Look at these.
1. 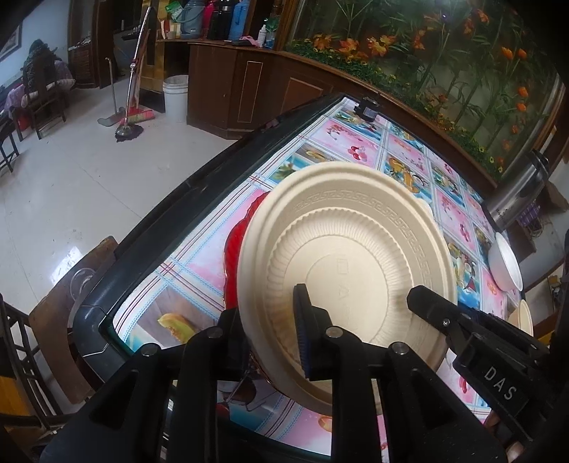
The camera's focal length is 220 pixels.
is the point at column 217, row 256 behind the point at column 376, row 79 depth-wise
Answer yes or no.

no

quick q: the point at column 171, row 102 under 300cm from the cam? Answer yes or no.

yes

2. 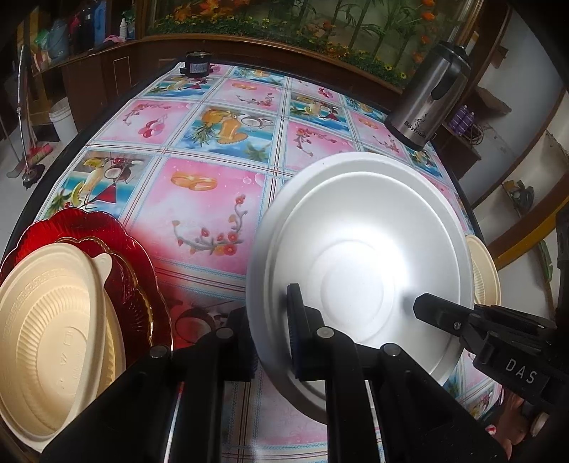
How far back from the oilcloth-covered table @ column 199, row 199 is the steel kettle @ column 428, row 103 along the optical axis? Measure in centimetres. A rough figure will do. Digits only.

12

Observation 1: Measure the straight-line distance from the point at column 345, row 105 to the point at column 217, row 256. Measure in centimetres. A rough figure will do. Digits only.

58

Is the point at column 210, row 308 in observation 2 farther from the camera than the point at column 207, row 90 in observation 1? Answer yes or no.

no

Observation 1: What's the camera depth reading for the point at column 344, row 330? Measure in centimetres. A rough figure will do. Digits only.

8

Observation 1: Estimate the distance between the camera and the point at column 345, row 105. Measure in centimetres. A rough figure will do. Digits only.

53

